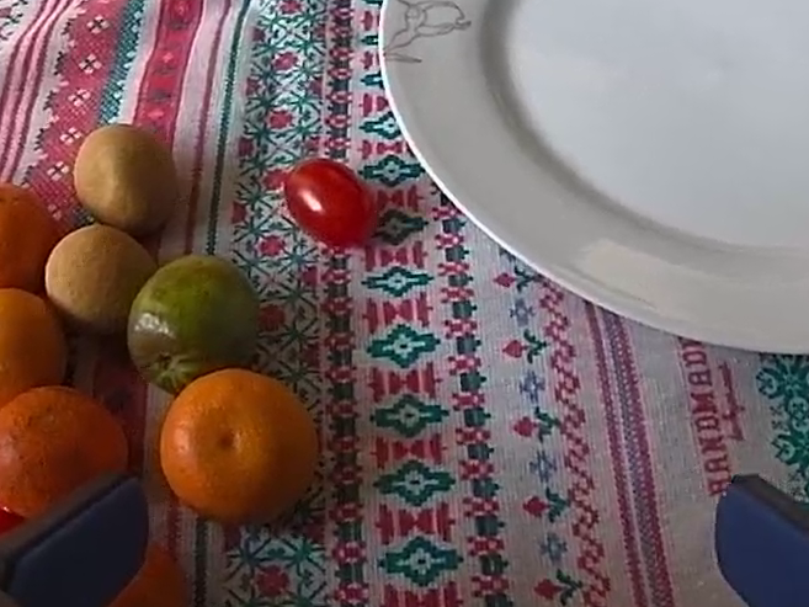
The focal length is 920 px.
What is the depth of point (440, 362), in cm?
21.6
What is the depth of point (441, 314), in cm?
22.1
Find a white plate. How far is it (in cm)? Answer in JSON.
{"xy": [702, 97], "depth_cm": 26.2}
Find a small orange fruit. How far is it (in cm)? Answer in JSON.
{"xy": [52, 437], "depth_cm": 17.9}
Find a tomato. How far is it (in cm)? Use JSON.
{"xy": [333, 203], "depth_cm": 22.9}
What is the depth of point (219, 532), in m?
0.19
